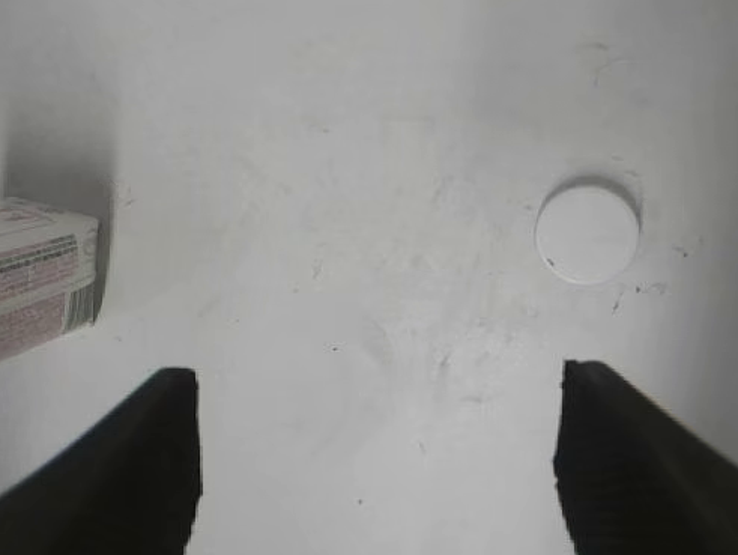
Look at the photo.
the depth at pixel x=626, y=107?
28.2 centimeters
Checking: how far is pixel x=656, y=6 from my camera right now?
27.1 centimeters
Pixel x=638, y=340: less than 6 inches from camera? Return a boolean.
false
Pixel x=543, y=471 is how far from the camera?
32.2 centimeters
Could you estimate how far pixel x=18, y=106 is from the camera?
35.7 centimeters
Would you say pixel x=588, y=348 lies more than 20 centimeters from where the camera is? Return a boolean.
true
